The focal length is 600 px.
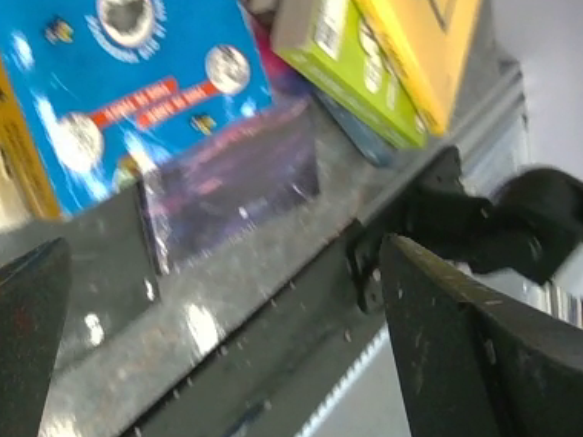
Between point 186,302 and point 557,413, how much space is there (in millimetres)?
310

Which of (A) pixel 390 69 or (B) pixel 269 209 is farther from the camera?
(A) pixel 390 69

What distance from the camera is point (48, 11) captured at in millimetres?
221

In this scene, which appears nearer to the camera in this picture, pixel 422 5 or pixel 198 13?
pixel 198 13

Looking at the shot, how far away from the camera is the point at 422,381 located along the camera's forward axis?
124 mm

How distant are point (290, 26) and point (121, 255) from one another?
0.156 m

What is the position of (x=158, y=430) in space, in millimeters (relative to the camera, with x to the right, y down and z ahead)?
(-80, 127, 363)

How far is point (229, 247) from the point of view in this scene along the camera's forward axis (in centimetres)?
39.1

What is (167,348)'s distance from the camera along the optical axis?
36.1cm

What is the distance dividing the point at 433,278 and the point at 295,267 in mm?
334

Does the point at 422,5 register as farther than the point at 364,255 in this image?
No

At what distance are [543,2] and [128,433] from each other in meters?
0.633

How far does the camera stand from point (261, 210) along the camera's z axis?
0.382m

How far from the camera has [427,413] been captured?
122mm

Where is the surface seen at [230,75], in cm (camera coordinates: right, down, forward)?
(-3.1, -7.2, 29.8)

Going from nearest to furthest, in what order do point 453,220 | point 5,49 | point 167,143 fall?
point 5,49 → point 167,143 → point 453,220

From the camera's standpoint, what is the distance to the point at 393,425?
1.964 ft

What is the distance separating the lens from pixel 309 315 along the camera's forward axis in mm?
468

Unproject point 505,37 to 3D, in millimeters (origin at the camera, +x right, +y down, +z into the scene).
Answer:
(257, -220, 739)

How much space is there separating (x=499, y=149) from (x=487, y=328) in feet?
2.203

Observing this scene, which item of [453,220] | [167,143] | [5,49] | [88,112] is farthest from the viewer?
[453,220]

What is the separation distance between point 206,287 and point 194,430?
91 mm

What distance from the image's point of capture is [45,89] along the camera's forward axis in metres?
0.223
